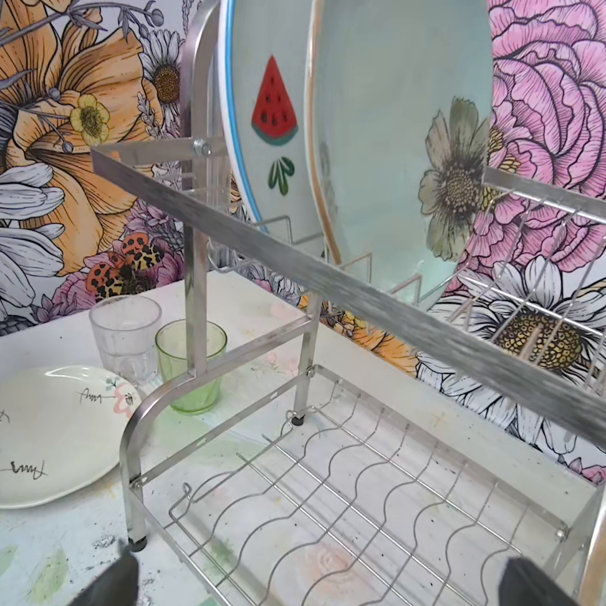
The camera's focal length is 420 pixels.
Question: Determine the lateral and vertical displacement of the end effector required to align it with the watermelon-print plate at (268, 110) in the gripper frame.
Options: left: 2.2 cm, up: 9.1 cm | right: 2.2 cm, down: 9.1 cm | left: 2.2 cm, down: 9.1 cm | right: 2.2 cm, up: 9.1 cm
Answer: left: 2.2 cm, up: 9.1 cm

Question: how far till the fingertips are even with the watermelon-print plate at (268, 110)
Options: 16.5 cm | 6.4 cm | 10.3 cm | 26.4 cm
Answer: 16.5 cm

